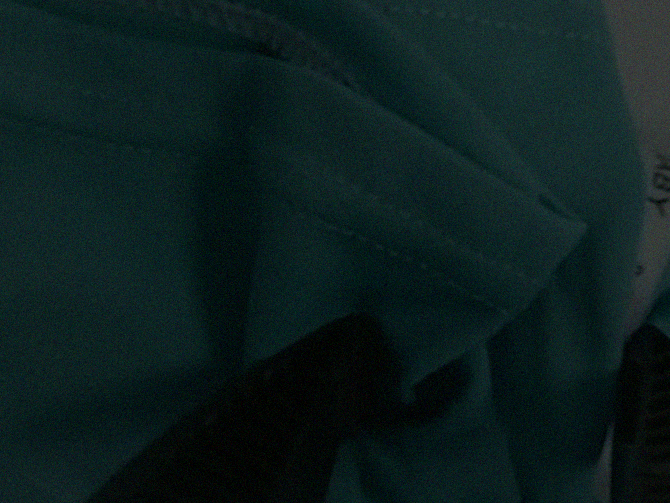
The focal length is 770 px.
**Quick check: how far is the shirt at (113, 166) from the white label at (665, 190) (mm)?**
88

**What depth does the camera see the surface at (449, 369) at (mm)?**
128

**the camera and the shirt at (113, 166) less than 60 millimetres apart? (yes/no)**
no

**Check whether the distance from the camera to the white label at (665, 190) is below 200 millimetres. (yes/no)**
yes

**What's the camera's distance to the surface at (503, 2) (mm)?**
120

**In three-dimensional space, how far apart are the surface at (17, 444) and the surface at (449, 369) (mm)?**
72

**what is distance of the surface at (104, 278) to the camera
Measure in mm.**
132

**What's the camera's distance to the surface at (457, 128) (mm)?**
118

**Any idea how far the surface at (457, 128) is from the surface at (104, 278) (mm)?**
63

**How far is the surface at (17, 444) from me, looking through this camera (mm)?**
135

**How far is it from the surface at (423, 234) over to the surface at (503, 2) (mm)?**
39

